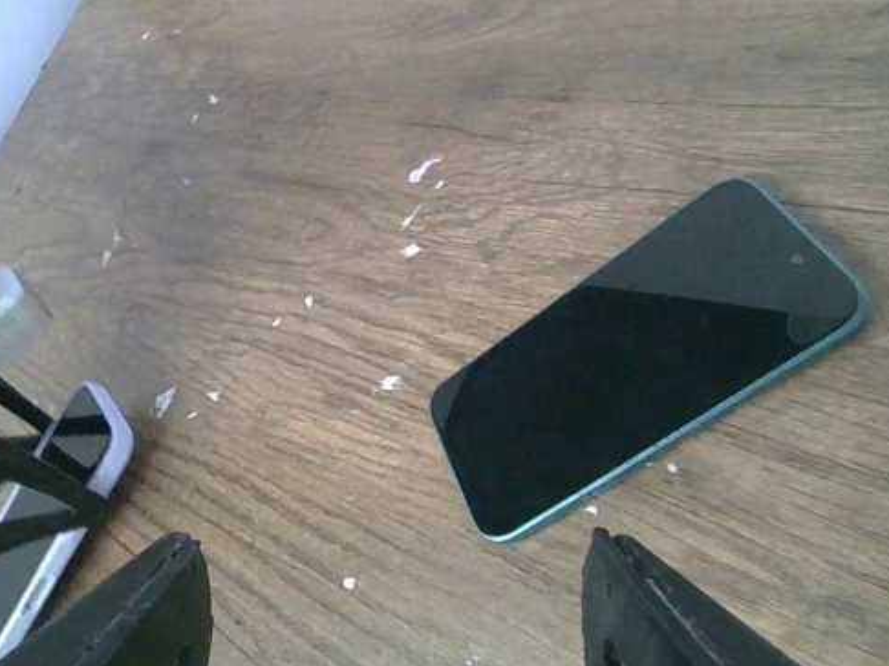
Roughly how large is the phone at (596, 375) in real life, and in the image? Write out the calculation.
True size ~ 14.7 cm
Edge pixels: (451, 466), (815, 240)
Apparent size = sqrt((815 - 451)**2 + (466 - 240)**2) = 428 px
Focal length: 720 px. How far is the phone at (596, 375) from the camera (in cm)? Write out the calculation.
Distance = focal length * true size / apparent size = 720 * 14.7 / 428 = 24.7 cm
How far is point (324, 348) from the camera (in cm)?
35.1
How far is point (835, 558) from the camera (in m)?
0.20
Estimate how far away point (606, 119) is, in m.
0.30
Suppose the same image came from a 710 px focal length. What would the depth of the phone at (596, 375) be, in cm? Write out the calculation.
Distance = focal length * true size / apparent size = 710 * 14.7 / 428 = 24.4 cm
